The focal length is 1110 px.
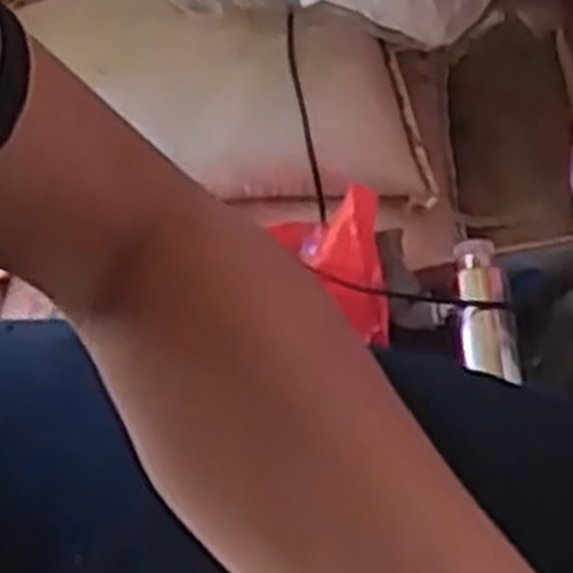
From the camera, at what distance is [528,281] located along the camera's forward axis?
42.60 inches

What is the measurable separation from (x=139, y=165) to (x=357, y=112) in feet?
2.66

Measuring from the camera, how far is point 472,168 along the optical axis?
1352 mm

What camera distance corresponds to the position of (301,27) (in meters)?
1.18

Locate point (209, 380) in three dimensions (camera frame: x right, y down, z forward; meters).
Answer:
(-0.022, 0.027, 0.335)

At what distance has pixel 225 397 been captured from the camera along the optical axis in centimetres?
33.0

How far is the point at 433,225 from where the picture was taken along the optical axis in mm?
1181

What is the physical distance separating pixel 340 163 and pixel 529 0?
36.1 cm

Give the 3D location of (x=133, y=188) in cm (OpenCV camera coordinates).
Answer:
(-4.8, -3.2, 36.1)

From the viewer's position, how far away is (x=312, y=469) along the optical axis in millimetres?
297

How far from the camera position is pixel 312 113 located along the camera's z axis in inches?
44.41

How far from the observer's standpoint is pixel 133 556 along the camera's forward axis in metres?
0.41

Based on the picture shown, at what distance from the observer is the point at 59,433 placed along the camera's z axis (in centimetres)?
45.8

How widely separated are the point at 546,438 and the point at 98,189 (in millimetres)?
173

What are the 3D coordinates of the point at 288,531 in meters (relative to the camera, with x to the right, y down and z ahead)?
(0.001, 0.062, 0.296)
